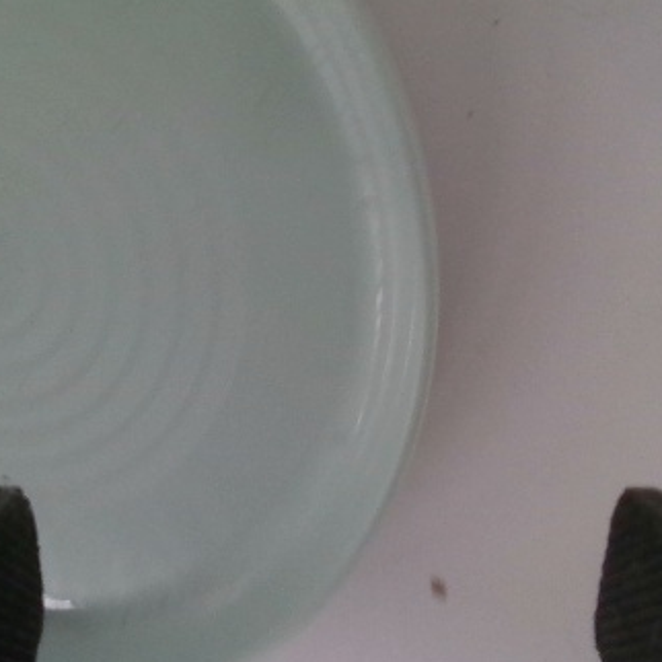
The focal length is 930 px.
I'm the arm. In my wrist camera, how far is the green bowl seen at column 1, row 278 above or below where I'm pointing? 0.7 centimetres up
Sideways move to line up with the green bowl seen at column 1, row 278, please. 6.6 centimetres left
What distance along the pointing axis separates the jaws from the green bowl seen at column 1, row 278? around 9.6 centimetres
